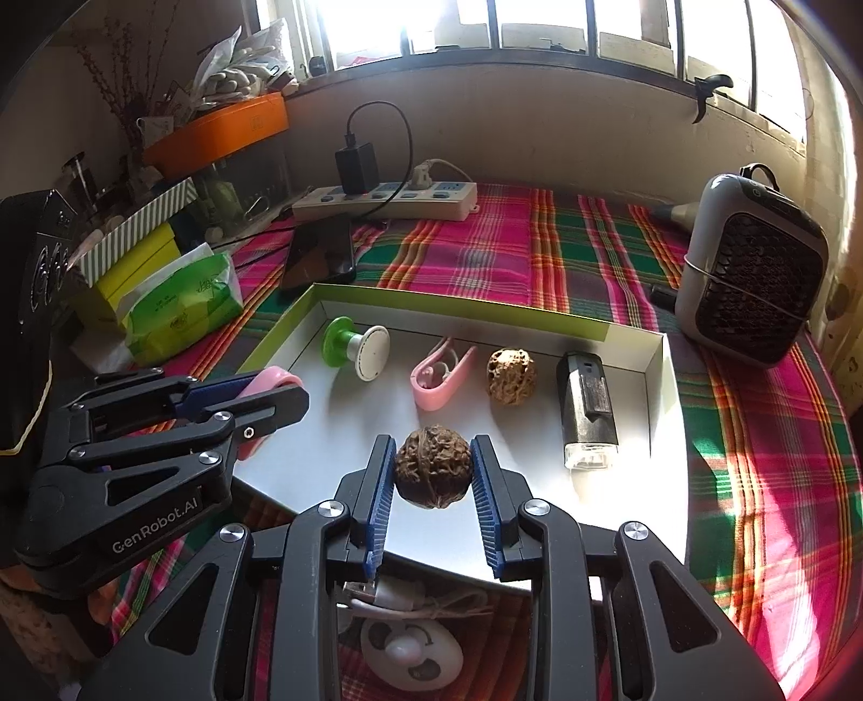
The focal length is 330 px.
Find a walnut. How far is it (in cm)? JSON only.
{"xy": [432, 473], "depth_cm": 10.6}
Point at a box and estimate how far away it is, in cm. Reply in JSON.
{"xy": [655, 377], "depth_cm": 16.5}
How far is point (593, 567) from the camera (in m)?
0.064
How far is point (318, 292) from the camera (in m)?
0.234
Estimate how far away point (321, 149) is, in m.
0.482
